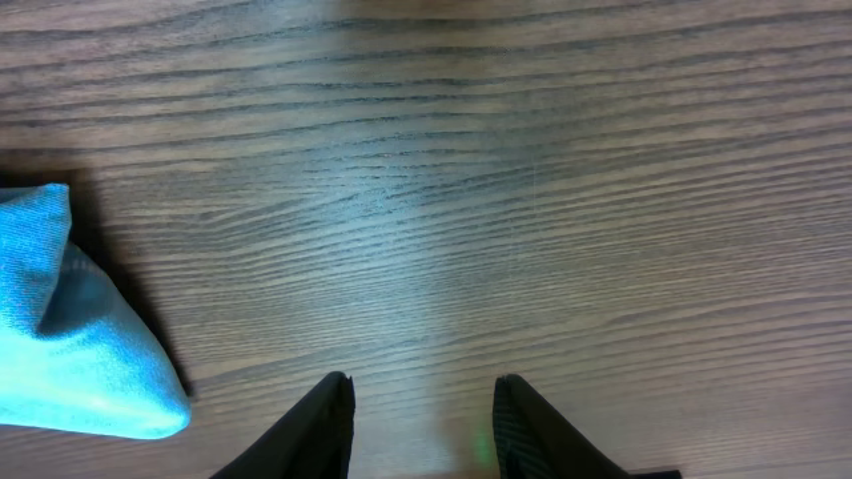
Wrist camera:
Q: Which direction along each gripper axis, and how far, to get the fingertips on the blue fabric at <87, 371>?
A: It's 14.0 centimetres to the left, 5.4 centimetres down and 6.6 centimetres forward.
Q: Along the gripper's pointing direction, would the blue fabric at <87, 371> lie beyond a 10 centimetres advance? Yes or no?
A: No.
